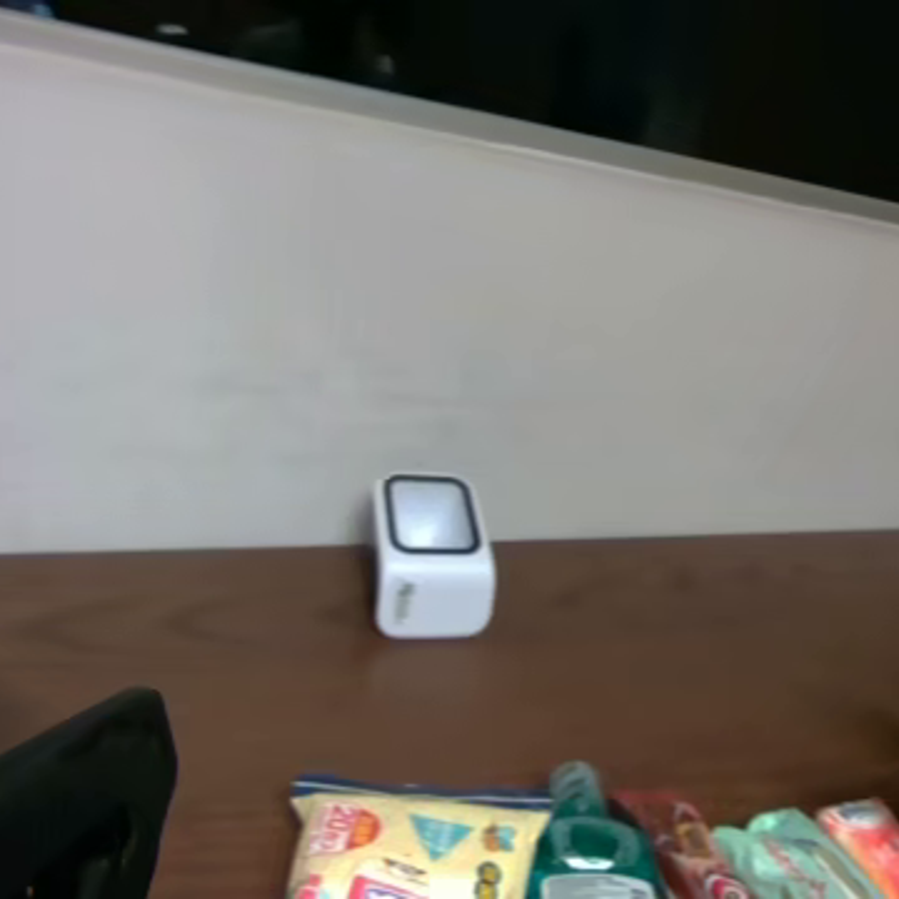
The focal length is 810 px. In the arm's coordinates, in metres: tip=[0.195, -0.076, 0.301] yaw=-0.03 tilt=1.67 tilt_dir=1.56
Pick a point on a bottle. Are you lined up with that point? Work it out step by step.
Bottle: at (595, 857)
Spot straight below the gripper: below the picture
Offset right in the picture ≈ 0.081 m
Offset up in the picture ≈ 0.243 m
Picture right, in the arm's axes = (cos(yaw), sin(yaw)) = (cos(-0.03), sin(-0.03)) = (1.000, -0.030)
Picture up, in the arm's axes = (-sin(yaw), cos(yaw)) = (0.030, 1.000)
Move = offset right * picture right + offset up * picture up = 0.081 * (1.000, -0.030) + 0.243 * (0.030, 1.000) = (0.088, 0.241) m
Target = tip + move = (0.195, -0.076) + (0.088, 0.241) = (0.283, 0.165) m
Length of the move = sqrt(0.088^2 + 0.241^2) = 0.257 m
Lined up (within 0.02 m)? 0.257 >= 0.02, so no
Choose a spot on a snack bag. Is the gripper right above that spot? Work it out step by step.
Snack bag: at (395, 845)
Spot straight below the gripper: below the picture
Offset right in the picture ≈ -0.021 m
Offset up in the picture ≈ 0.214 m
Picture right, in the arm's axes = (cos(yaw), sin(yaw)) = (cos(-0.03), sin(-0.03)) = (1.000, -0.030)
Picture up, in the arm's axes = (-sin(yaw), cos(yaw)) = (0.030, 1.000)
Move = offset right * picture right + offset up * picture up = -0.021 * (1.000, -0.030) + 0.214 * (0.030, 1.000) = (-0.015, 0.215) m
Target = tip + move = (0.195, -0.076) + (-0.015, 0.215) = (0.180, 0.139) m
Length of the move = sqrt((-0.015)^2 + 0.215^2) = 0.216 m
Lined up (within 0.02 m)? 0.216 >= 0.02, so no
